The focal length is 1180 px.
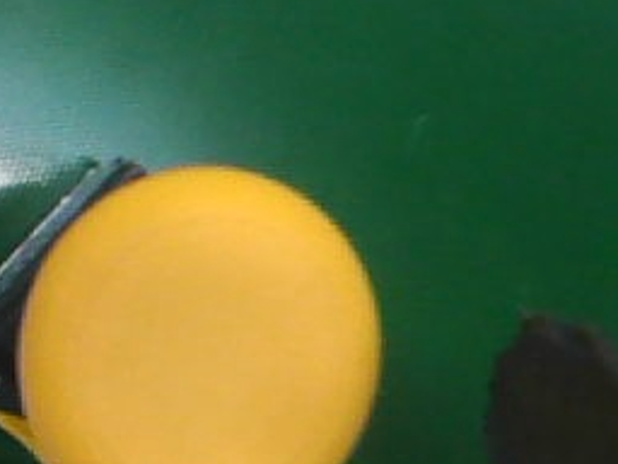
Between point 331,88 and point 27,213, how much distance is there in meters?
0.06

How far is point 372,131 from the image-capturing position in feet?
0.69

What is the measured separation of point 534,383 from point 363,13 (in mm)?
105

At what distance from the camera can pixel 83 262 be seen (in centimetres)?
13.0

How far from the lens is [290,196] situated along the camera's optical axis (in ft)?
0.46

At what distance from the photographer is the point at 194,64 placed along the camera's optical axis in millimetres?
197

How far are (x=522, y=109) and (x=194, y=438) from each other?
0.359 feet

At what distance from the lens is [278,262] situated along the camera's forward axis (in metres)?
0.14

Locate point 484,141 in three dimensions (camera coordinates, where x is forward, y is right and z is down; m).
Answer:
(0.216, 0.031, -0.016)

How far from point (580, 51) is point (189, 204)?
11.3 centimetres

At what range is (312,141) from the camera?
8.07 inches

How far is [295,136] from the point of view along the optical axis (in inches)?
8.03

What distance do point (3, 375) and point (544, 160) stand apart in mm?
105

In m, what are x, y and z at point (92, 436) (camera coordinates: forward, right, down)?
(0.129, -0.023, 0.022)

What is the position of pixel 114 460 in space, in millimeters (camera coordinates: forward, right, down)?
(130, -21, 25)

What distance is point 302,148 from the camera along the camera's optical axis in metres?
0.20

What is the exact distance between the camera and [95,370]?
0.424 ft

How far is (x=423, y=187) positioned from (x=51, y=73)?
0.224 feet
